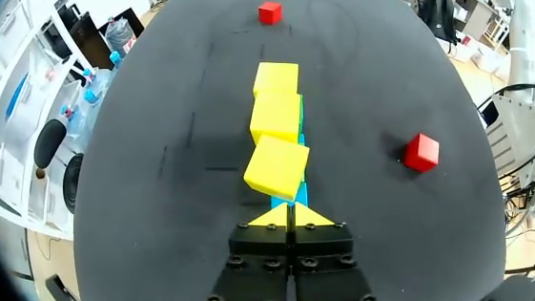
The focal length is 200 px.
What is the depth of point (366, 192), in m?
0.19
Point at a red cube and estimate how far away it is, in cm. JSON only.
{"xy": [421, 150], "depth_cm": 18.3}
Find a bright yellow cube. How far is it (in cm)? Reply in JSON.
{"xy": [277, 76], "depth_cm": 14.5}
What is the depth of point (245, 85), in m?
0.26
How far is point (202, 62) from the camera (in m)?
0.28
